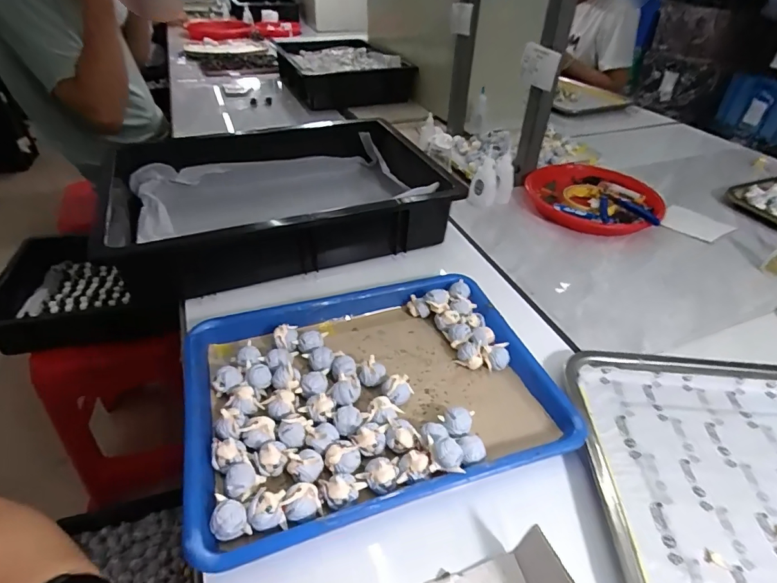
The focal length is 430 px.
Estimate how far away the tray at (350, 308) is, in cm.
42.5
